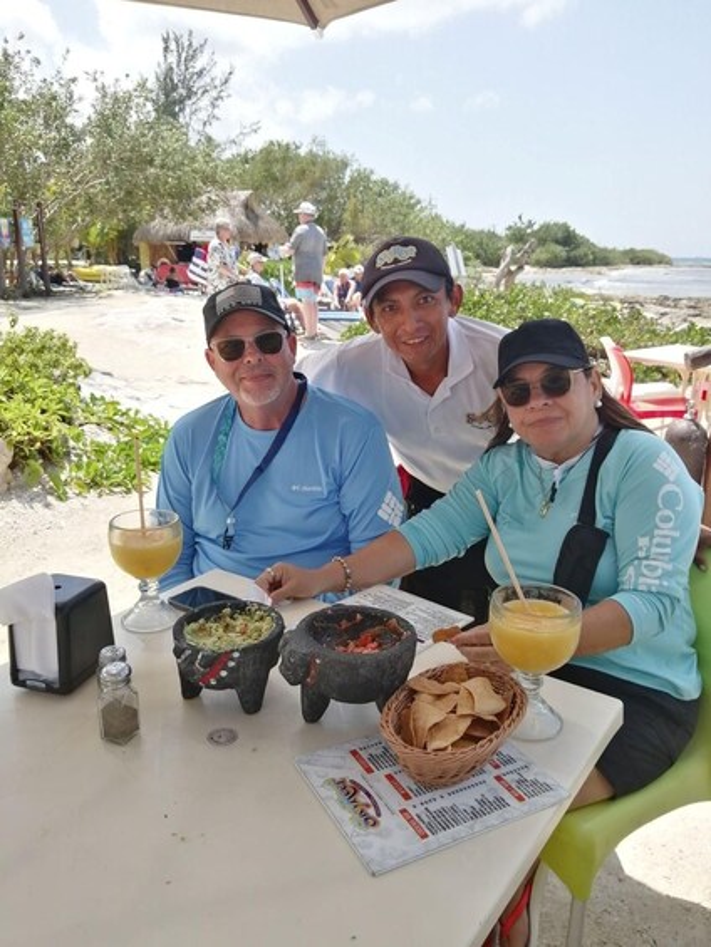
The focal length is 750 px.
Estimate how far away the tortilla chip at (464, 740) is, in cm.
121.1
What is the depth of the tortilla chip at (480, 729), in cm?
123.4
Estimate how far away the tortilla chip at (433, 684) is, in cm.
131.7
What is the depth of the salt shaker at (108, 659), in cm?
136.1
